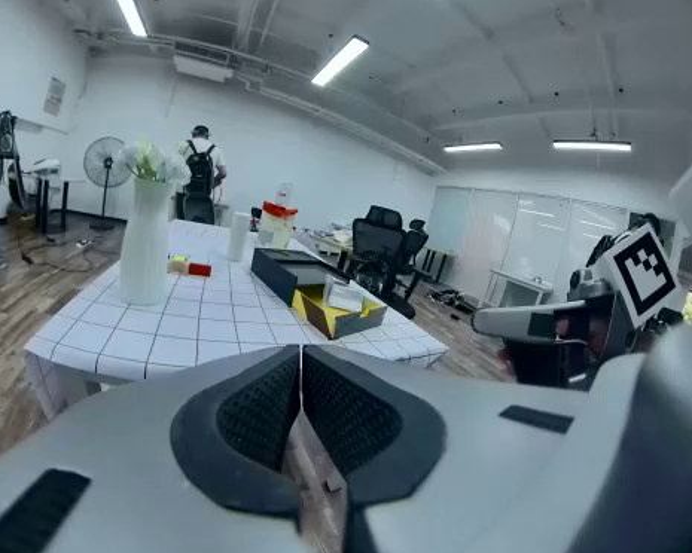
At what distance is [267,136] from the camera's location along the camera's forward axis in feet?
11.005

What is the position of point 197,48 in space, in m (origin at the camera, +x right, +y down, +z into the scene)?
(-1.995, -3.246, 1.722)

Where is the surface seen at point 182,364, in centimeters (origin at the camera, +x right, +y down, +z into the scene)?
(-21.8, 13.4, 25.8)

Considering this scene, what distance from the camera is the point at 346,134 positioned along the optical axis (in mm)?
4094

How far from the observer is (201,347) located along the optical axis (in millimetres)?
307

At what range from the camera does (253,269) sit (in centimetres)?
68.0

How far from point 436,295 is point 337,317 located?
3.924 meters

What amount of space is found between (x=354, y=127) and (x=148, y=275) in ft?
15.306

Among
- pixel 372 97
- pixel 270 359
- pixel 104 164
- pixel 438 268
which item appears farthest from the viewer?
pixel 438 268

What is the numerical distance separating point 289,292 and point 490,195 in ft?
18.307

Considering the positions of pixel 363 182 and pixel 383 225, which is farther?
pixel 363 182

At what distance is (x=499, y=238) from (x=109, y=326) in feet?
18.268

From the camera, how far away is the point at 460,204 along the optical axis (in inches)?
203.60

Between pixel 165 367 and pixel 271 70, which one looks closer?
pixel 165 367

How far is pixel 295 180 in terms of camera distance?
3889mm

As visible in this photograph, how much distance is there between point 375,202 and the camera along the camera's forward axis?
493.4 cm

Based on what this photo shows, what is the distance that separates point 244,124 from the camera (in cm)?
308.4

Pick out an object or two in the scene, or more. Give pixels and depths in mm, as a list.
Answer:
- package (343, 295): 627 mm
